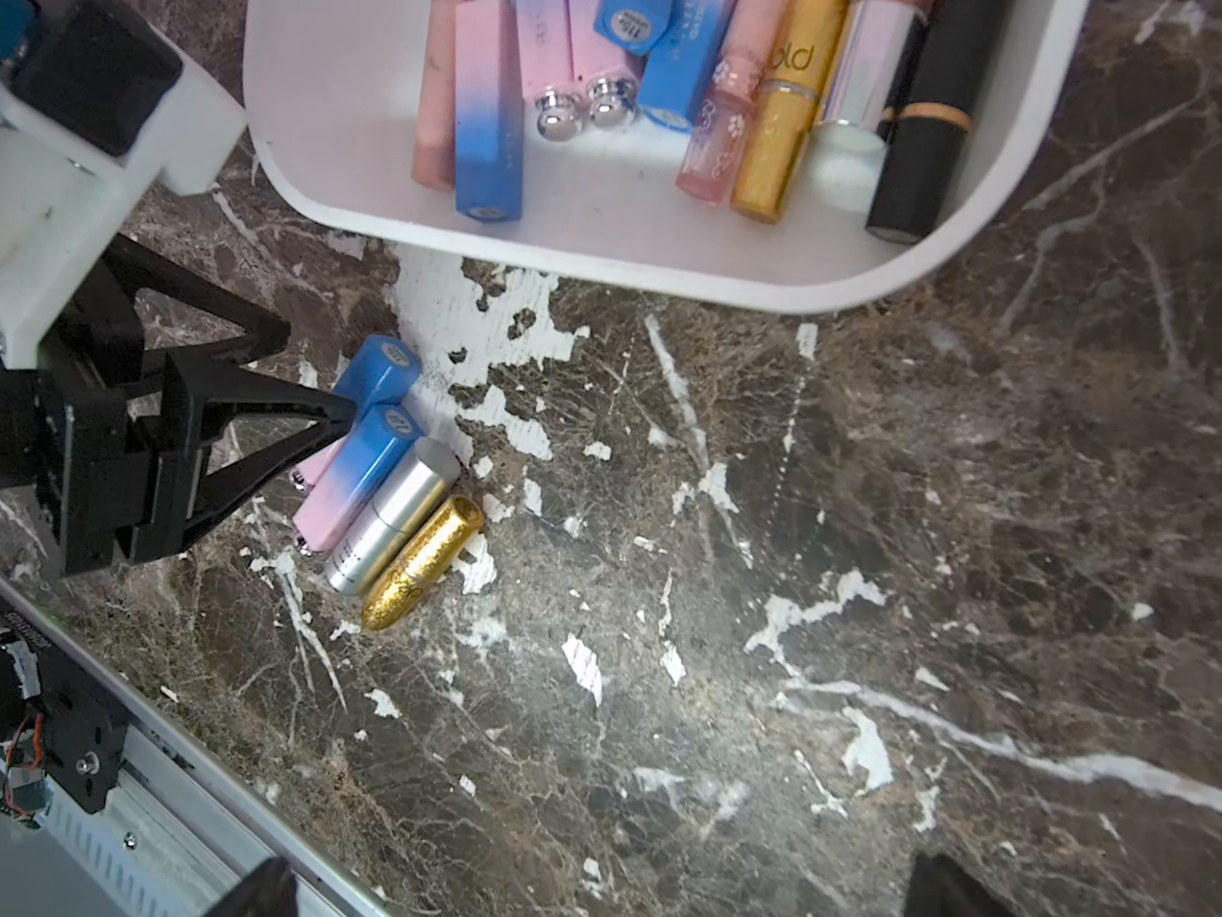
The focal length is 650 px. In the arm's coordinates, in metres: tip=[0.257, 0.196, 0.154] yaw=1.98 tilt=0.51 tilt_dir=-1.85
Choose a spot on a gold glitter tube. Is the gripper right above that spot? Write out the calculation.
Gold glitter tube: at (456, 522)
Spot straight below the gripper: (773, 559)
Gap right in the picture ≈ -0.124 m
Gap up in the picture ≈ 0.004 m
Picture right, in the arm's axes = (cos(yaw), sin(yaw)) = (cos(1.98), sin(1.98)) = (-0.398, 0.917)
Picture up, in the arm's axes = (-sin(yaw), cos(yaw)) = (-0.917, -0.398)
Move = gap right * picture right + gap up * picture up = -0.124 * (-0.398, 0.917) + 0.004 * (-0.917, -0.398) = (0.046, -0.115) m
Goal = tip + move = (0.257, 0.196) + (0.046, -0.115) = (0.303, 0.081) m
Length of the move = sqrt(0.046^2 + (-0.115)^2) = 0.124 m
Lined up (within 0.02 m)? 0.124 >= 0.02, so no
